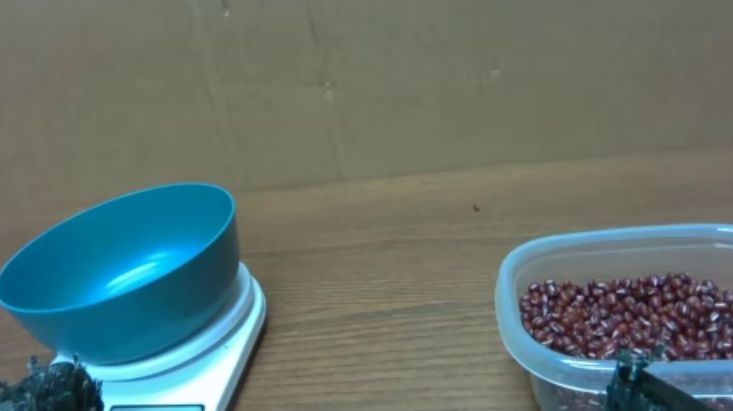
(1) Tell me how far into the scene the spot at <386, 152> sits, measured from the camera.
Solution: 62.7 cm.
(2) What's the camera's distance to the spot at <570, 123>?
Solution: 57.7 cm.
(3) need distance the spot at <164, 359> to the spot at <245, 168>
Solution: 36.0 cm.
